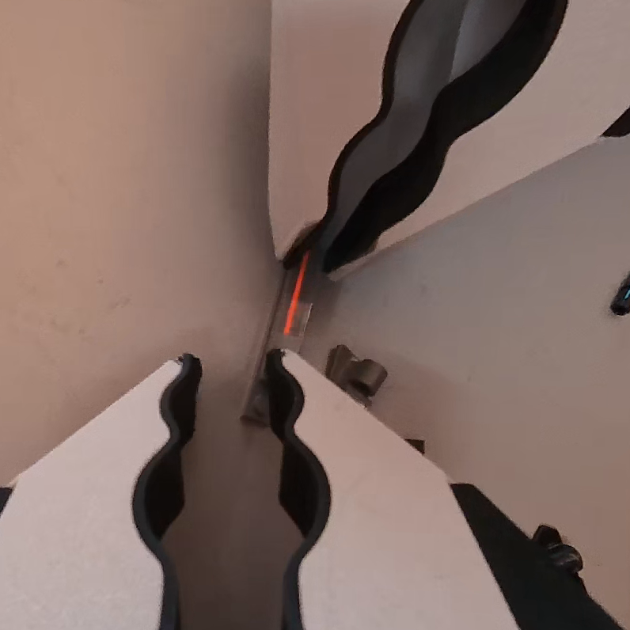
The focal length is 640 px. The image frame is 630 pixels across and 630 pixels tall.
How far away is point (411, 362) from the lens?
6.96 inches

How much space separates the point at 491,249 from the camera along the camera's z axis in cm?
19.5

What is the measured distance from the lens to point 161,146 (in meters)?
0.165

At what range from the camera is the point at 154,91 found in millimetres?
169

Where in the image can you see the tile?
[294,304]

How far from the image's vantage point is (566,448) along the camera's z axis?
18.8cm
